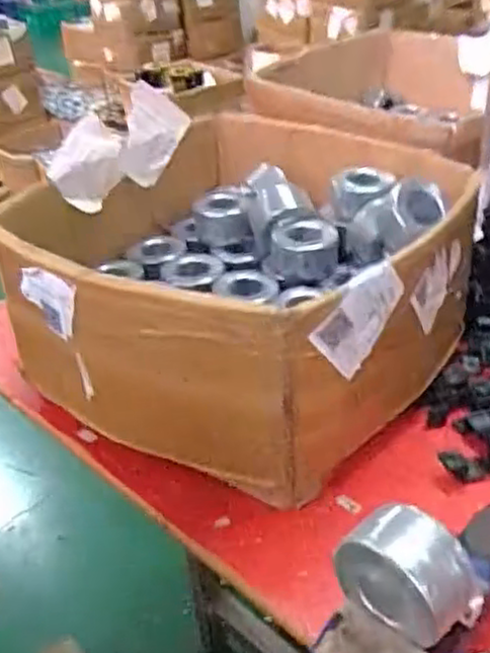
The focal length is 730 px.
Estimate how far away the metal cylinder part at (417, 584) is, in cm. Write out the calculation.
Edge pixels: (350, 531), (475, 615)
Actual size ≈ 7.5 cm
Apparent size = √((475 - 350)² + (615 - 531)²) = 151 px
Distance = focal length × actual size / apparent size = 730 × 7.5 / 151 = 36.3 cm
